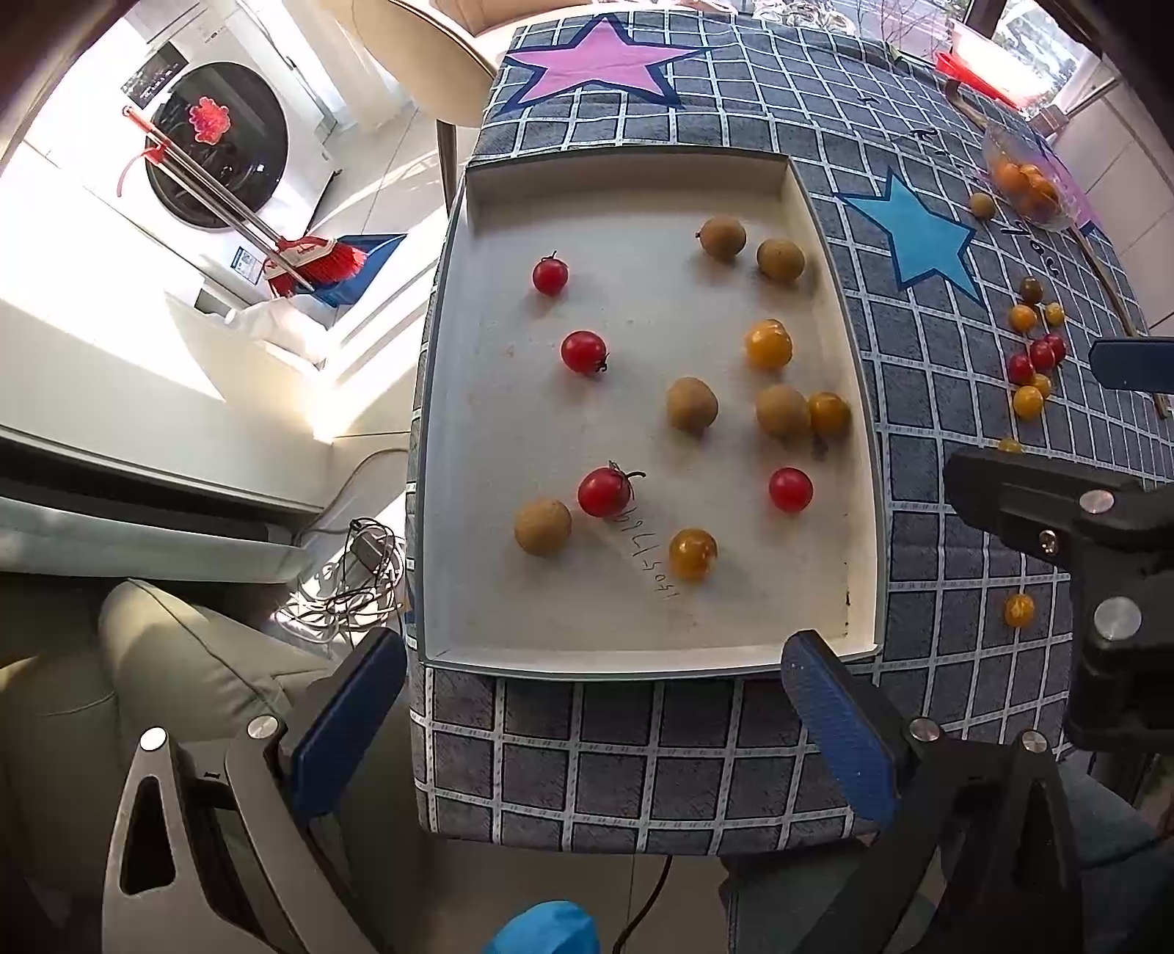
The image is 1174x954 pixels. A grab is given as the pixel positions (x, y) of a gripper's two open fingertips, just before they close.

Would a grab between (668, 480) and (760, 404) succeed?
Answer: No

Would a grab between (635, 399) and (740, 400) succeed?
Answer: Yes

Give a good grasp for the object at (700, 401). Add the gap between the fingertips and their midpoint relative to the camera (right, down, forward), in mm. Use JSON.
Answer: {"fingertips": [[644, 398], [733, 428]], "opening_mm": 46, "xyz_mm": [48, -44, 218]}

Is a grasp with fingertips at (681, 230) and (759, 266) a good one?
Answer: No

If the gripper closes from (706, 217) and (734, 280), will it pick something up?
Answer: Yes

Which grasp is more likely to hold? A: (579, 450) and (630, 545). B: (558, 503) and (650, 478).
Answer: A

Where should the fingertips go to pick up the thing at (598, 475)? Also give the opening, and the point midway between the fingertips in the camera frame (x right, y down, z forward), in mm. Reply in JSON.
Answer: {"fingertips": [[597, 462], [617, 529]], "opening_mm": 34, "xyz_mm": [8, -3, 217]}

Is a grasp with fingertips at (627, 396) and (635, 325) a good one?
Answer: No

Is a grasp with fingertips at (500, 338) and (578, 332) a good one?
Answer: No

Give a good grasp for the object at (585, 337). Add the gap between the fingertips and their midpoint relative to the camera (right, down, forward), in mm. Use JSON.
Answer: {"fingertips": [[545, 361], [628, 358]], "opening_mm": 44, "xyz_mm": [-2, -73, 228]}

